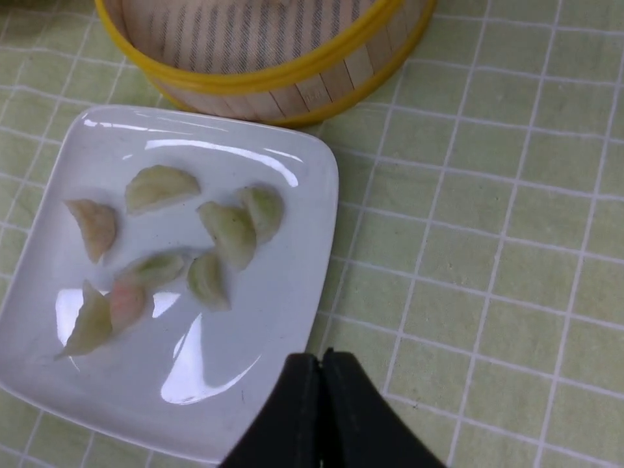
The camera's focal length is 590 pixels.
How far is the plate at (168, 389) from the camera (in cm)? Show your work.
Real size ~ 23.9 cm
Edges: (116, 437), (222, 119)
Apparent size = sqrt((222 - 116)**2 + (437 - 119)**2) = 335 px
Depth = focal length * real size / apparent size = 590 * 23.9 / 335 = 42.1 cm
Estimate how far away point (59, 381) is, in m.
0.43
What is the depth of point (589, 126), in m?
0.39
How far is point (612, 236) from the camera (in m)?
0.37
